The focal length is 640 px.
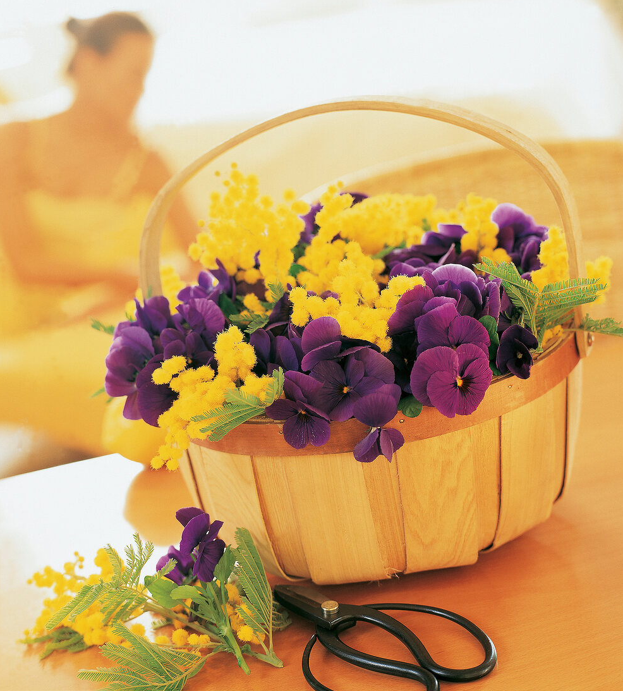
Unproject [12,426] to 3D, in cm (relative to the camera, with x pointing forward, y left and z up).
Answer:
(151, 71, -19)

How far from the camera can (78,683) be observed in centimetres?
51

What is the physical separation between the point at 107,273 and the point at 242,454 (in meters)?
1.23

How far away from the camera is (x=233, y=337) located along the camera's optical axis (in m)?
0.49

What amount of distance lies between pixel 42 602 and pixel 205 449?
0.26 metres

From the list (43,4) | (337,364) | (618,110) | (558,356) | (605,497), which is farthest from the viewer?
(618,110)

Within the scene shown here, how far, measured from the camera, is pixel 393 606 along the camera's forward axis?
0.52m

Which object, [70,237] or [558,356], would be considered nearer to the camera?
[558,356]

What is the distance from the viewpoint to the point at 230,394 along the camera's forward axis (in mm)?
454

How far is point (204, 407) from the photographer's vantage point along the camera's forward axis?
1.54 feet

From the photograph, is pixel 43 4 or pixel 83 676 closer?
pixel 83 676

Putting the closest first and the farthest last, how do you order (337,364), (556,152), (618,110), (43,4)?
1. (337,364)
2. (556,152)
3. (43,4)
4. (618,110)

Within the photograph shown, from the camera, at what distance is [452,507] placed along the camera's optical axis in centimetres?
52

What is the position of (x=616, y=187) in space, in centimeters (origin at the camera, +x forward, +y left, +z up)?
(119, -57, 30)

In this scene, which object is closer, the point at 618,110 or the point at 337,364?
the point at 337,364

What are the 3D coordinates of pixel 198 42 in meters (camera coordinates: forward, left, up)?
(1.62, 0.29, 0.77)

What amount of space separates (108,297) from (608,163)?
1175 mm

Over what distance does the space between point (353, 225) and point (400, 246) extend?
0.11m

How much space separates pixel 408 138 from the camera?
1814mm

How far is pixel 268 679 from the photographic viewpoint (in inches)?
18.9

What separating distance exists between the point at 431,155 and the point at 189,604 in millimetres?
927

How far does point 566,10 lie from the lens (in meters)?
1.85

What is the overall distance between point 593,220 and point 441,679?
3.30 ft
